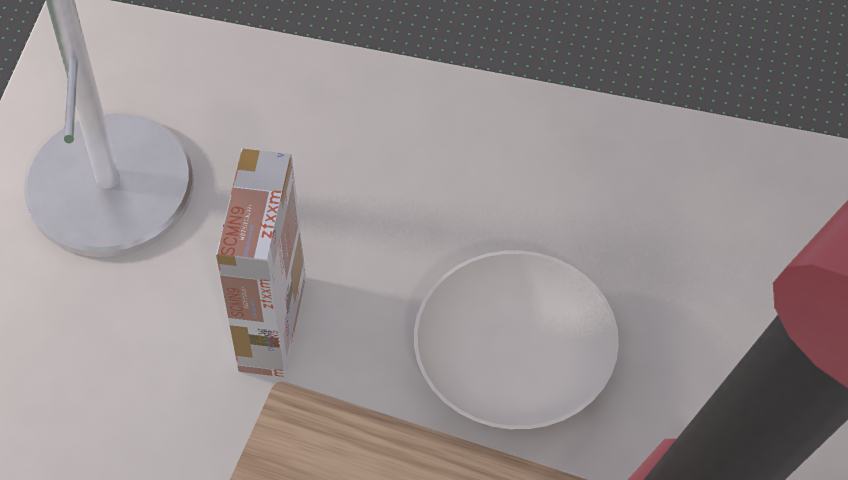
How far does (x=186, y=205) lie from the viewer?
152.1 centimetres

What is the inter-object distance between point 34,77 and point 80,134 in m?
0.088

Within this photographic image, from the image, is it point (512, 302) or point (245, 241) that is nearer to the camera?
point (245, 241)

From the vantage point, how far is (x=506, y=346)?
1.451m

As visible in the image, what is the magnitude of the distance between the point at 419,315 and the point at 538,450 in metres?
0.139

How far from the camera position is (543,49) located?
264.5cm

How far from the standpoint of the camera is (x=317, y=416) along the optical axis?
4.667 ft

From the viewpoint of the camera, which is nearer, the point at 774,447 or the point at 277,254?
the point at 774,447

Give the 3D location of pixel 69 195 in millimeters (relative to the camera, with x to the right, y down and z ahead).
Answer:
(-293, -37, 1519)

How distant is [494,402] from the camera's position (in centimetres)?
142.5

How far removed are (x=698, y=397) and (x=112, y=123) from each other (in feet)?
1.775

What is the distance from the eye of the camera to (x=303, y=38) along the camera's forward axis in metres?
1.623

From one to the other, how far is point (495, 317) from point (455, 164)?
154 mm

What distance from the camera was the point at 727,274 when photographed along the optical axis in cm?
149.0

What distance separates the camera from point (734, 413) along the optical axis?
39.95 inches

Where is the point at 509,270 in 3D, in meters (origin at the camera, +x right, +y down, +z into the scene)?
(0.068, 0.024, 1.465)

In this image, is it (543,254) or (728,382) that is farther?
(543,254)
